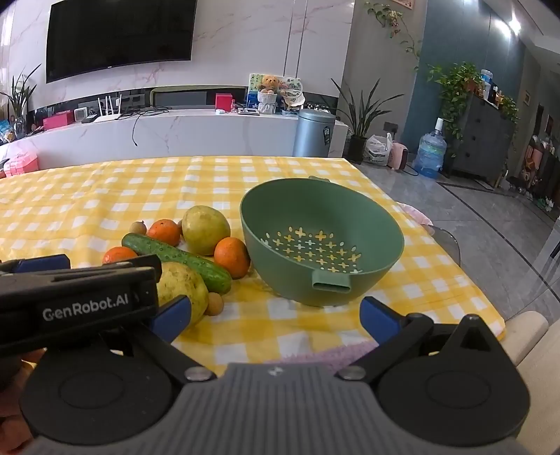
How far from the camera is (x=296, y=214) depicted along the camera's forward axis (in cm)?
36.8

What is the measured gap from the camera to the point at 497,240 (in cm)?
138.1

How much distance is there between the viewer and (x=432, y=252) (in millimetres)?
398

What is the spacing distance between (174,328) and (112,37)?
6.947 feet

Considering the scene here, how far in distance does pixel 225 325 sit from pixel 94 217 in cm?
29.3

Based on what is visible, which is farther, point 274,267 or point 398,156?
point 398,156

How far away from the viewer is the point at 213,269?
0.262m

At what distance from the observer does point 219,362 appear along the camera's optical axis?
211 mm

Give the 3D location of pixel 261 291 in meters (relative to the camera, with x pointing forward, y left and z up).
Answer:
(0.290, 0.017, -0.065)

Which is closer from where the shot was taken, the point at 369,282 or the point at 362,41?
the point at 369,282

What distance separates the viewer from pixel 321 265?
33.8 cm

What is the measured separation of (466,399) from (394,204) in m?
0.544

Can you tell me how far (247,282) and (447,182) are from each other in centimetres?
258.4

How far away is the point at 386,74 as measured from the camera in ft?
5.964

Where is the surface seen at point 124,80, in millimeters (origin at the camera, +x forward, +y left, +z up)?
(1464, 1128, 1138)

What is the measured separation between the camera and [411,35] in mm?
1590

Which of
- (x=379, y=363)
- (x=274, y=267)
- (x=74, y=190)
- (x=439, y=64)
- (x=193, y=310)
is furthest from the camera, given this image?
(x=439, y=64)

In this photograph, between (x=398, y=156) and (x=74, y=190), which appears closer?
(x=74, y=190)

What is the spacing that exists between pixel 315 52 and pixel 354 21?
0.461 meters

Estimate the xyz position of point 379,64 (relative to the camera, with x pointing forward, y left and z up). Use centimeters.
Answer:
(176.1, -87.8, 143.1)

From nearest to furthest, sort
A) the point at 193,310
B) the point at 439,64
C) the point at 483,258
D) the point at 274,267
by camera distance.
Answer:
the point at 193,310 → the point at 274,267 → the point at 483,258 → the point at 439,64

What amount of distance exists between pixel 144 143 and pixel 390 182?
180.4 centimetres

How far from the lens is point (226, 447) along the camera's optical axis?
0.033 meters
